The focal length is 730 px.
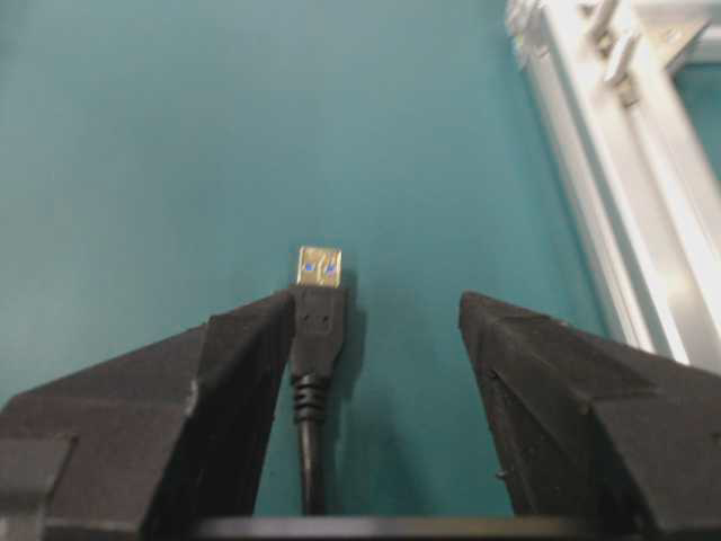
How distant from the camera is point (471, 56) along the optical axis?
25.6 centimetres

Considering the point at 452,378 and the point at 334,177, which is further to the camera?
the point at 334,177

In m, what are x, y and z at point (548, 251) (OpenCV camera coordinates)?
(0.056, -0.008, 0.212)

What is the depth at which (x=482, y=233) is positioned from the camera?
0.215 meters

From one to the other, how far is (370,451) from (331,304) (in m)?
0.037

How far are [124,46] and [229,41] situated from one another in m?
0.036

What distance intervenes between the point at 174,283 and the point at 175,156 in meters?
0.047

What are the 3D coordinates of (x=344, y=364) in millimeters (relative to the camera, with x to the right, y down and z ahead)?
(-3, 22, 190)

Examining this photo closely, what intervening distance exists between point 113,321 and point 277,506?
6.7cm

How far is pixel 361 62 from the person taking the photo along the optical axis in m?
0.253

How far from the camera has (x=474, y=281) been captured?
0.675 ft

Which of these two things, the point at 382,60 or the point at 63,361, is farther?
the point at 382,60

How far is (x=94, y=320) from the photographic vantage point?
0.196m

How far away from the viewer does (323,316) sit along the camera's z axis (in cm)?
18.3

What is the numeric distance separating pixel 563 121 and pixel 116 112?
0.141 m

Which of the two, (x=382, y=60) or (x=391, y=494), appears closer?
(x=391, y=494)

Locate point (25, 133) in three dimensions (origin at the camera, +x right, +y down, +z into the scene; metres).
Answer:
(-0.105, -0.047, 0.231)

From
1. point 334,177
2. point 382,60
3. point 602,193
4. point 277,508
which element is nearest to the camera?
point 277,508

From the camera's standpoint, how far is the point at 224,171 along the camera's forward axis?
0.224 metres

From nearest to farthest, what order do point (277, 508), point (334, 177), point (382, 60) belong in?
point (277, 508) → point (334, 177) → point (382, 60)

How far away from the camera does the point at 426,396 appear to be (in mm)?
187

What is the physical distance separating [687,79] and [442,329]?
0.437 feet

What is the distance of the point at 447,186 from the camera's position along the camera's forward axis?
0.224m
